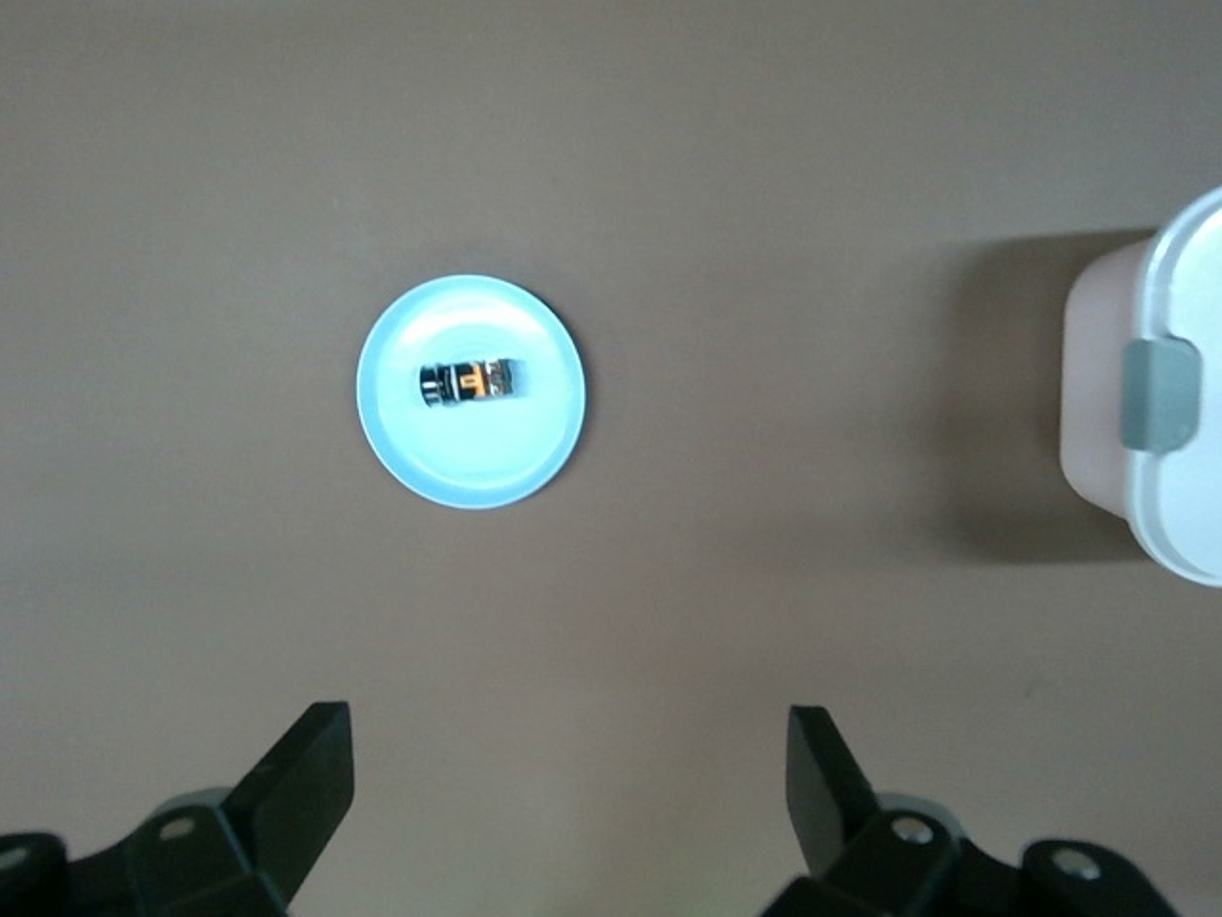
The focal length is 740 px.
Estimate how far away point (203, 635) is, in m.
0.654
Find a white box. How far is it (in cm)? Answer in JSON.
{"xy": [1169, 411], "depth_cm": 42.3}
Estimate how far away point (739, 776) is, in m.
0.644
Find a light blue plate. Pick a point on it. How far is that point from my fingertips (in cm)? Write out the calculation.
Where the fingertips would meet: pixel (570, 746), depth ≈ 16.4 cm
Light blue plate: pixel (459, 459), depth ≈ 60.6 cm
Forward = object depth − fingertip depth = 60.6 − 16.4 = 44.2 cm
Right of the fingertips ≈ -11.9 cm
Down from the fingertips ≈ -6.8 cm
Straight-line distance = √(forward² + right² + down²) = √(44.2² + (-11.9)² + (-6.8)²) = 46.3 cm
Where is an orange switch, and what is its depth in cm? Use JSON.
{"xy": [472, 383], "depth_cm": 56.6}
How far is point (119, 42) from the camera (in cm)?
57.6
